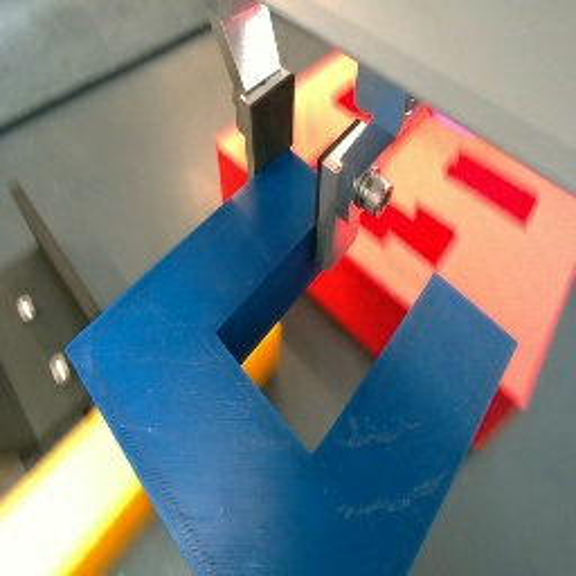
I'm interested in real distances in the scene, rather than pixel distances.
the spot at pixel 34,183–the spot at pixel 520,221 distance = 41.1 cm
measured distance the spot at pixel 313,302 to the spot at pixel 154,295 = 15.7 cm
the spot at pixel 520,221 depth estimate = 26.2 cm
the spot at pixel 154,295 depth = 12.3 cm
